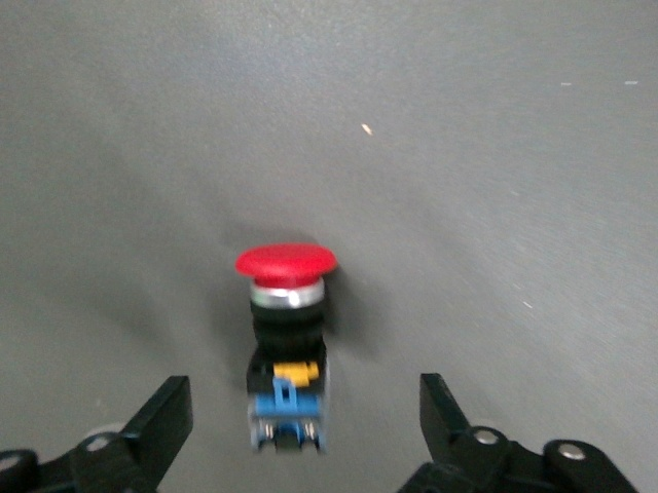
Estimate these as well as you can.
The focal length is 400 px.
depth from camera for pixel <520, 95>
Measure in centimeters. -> Looks like 15.9 cm.
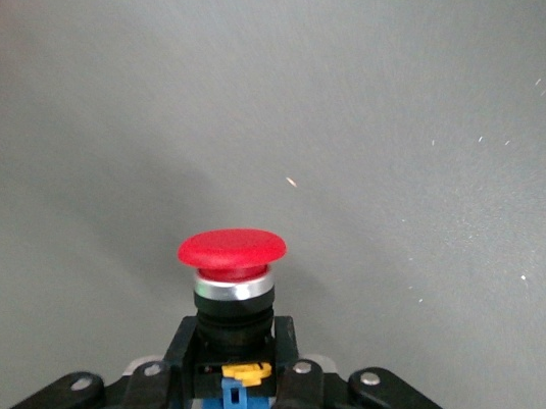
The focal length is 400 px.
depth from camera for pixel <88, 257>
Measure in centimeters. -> Looks like 23.8 cm.
